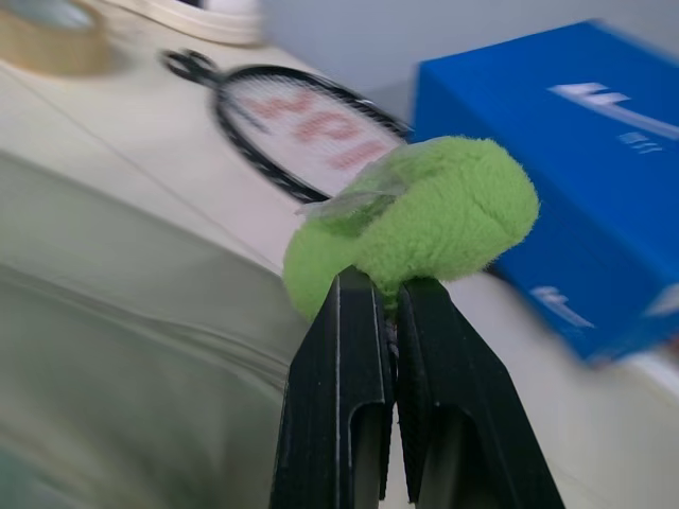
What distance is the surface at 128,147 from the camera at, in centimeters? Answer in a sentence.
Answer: The depth of the surface at 128,147 is 37.2 cm.
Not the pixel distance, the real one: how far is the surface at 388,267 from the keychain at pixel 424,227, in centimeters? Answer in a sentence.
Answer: From the surface at 388,267 to the keychain at pixel 424,227 it is 1.1 cm.
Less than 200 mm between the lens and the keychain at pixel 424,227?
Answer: yep
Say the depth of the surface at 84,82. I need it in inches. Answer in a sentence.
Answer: From the lens, the surface at 84,82 is about 16.3 in away.
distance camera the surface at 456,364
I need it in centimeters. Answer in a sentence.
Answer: From where the picture was taken, the surface at 456,364 is about 6.4 cm away.
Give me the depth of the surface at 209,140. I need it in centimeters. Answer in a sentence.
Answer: The estimated depth of the surface at 209,140 from the camera is 41.8 cm.
